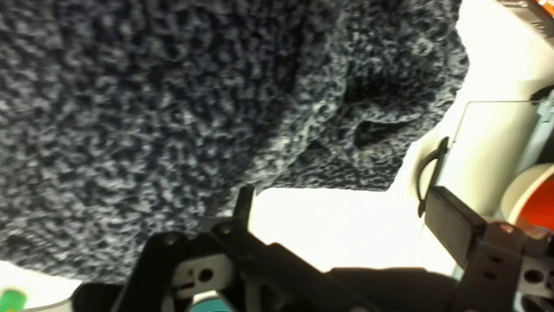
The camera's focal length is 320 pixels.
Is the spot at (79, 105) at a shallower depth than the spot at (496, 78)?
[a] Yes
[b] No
a
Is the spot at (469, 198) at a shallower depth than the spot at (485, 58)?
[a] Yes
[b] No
b
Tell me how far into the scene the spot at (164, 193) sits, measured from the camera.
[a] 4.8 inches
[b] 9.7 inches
b
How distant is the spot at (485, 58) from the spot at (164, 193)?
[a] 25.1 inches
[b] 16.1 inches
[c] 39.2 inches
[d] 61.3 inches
b
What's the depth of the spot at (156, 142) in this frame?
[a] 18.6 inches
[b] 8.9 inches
b
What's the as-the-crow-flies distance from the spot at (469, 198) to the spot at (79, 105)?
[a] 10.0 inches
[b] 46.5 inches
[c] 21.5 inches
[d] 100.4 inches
c
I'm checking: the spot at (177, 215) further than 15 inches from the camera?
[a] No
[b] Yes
a
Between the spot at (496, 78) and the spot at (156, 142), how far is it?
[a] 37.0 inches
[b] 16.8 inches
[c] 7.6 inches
b
